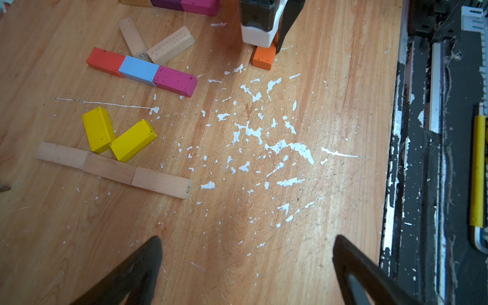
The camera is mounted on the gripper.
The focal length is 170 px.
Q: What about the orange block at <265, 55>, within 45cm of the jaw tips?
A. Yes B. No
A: A
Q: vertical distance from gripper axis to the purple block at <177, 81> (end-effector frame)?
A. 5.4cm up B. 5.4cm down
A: A
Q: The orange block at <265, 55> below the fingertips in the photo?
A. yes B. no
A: B
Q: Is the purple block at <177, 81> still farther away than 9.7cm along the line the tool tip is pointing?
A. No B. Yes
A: B
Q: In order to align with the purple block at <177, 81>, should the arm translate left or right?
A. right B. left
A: B
